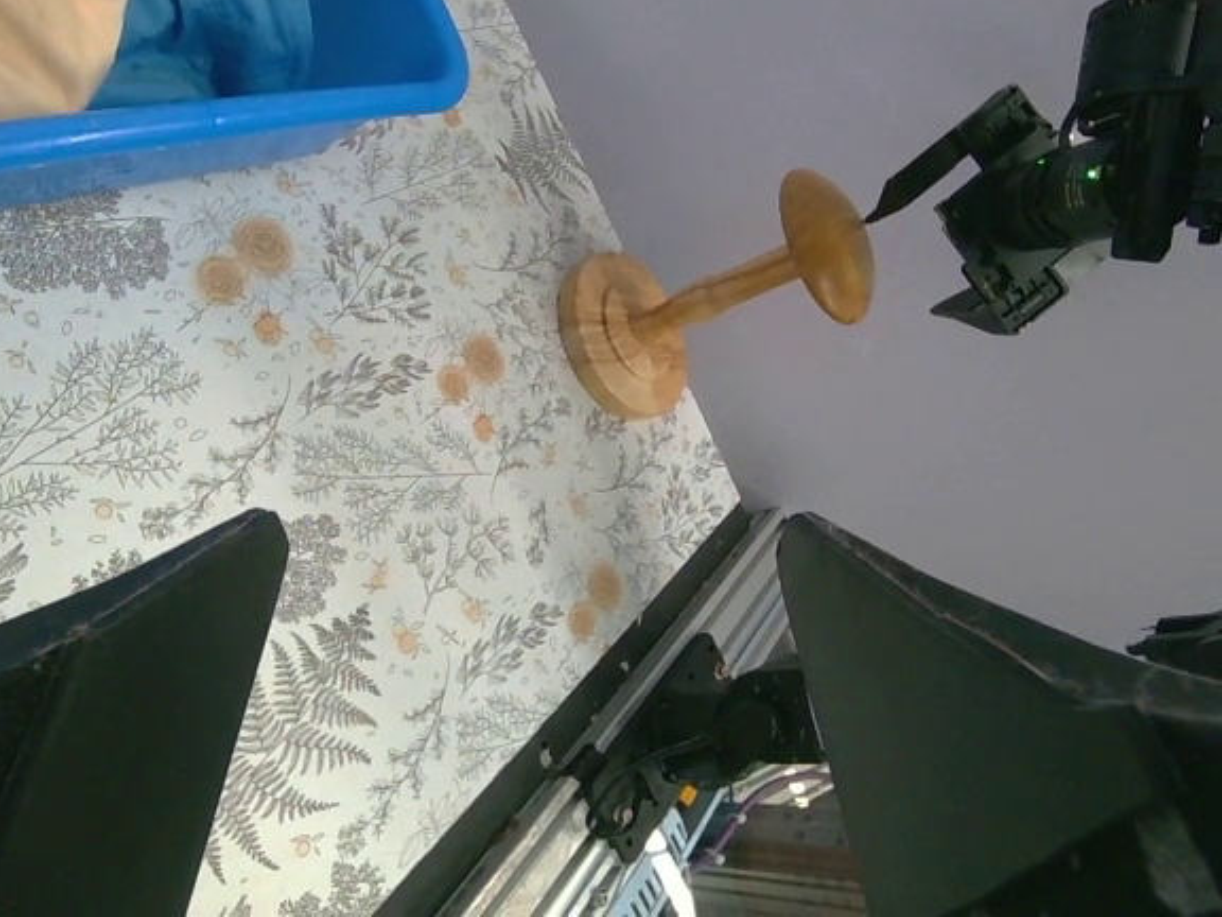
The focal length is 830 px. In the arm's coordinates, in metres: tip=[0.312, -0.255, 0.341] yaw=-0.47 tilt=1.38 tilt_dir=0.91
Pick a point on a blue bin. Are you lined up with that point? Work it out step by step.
Blue bin: at (389, 58)
Where the gripper would land if lowered vertically: (7, 677)
Offset right in the image ≈ 0.095 m
Offset up in the image ≈ 0.371 m
Image right, in the arm's axes = (cos(yaw), sin(yaw)) = (cos(-0.47), sin(-0.47)) = (0.892, -0.453)
Image up, in the arm's axes = (-sin(yaw), cos(yaw)) = (0.453, 0.892)
Move = offset right × image right + offset up × image up = 0.095 × (0.892, -0.453) + 0.371 × (0.453, 0.892) = (0.253, 0.288) m
Goal = tip + move = (0.312, -0.255) + (0.253, 0.288) = (0.565, 0.033) m
Length of the move = √(0.253² + 0.288²) = 0.383 m
Lined up (within 0.02 m)? 0.383 ≥ 0.02, so no
